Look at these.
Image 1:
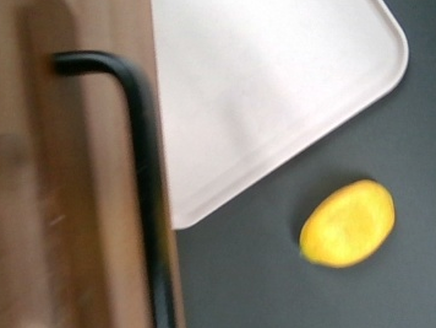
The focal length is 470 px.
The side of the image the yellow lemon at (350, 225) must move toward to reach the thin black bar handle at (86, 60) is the left.
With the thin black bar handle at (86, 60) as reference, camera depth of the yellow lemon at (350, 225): farther.
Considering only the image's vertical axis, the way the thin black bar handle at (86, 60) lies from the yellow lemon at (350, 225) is up.
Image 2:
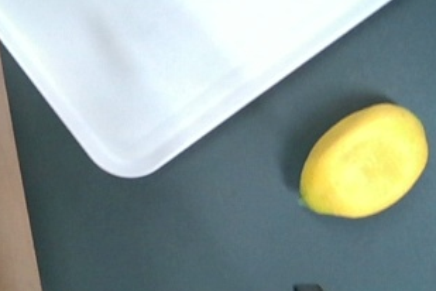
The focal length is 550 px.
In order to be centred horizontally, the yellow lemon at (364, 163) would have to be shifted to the left.
